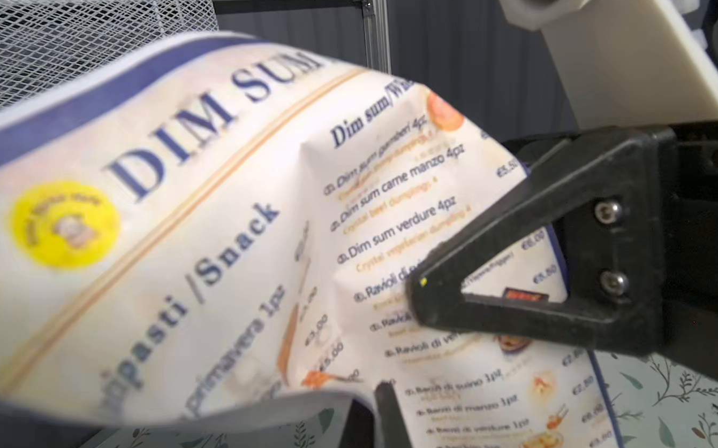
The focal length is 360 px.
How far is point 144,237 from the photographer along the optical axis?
0.213 ft

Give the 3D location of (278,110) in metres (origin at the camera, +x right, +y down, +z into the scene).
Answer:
(-0.018, -0.025, 0.082)

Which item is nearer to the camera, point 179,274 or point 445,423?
point 179,274

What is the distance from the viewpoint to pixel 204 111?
0.246 ft

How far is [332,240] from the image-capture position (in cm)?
10.1

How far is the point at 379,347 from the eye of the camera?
0.11 metres

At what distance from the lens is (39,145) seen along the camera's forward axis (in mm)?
62

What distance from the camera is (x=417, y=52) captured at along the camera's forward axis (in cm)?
65.8

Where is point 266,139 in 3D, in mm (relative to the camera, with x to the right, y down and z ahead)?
(-20, -17, 78)

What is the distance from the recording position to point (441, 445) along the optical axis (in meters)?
0.13

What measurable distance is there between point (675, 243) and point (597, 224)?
0.079ft

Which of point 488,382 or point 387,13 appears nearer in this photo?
point 488,382

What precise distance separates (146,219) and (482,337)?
97 millimetres

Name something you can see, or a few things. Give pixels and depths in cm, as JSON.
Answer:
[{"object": "sheet", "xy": [191, 209], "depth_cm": 6.9}]

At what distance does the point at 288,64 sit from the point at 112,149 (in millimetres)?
43

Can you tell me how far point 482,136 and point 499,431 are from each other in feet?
0.31

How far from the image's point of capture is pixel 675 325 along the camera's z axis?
108 mm
